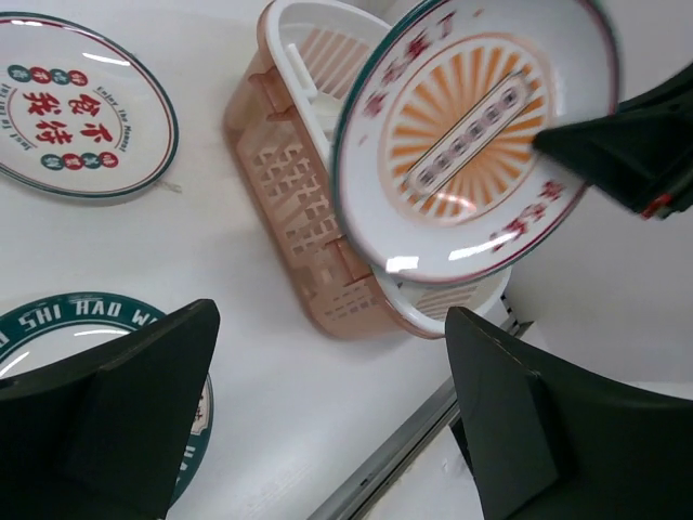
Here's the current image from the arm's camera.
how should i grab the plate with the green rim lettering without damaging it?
grip it gently by the rim and keep it level as you lift so it doesn't slip or knock into anything.
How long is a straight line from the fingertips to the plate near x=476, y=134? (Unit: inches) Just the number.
7.3
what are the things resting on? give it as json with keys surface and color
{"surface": "smooth tabletop", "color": "white"}
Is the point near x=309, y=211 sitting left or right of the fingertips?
left
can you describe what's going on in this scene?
a dark gripper at the upper right is holding a decorated plate with an orange sunburst design over a pinkish-tan and white plastic basket. two more decorated plates lie on the white surface to the left, one partly hidden by the dark jaws at the bottom of the view.
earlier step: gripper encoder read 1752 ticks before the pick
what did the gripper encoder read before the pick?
1752 ticks
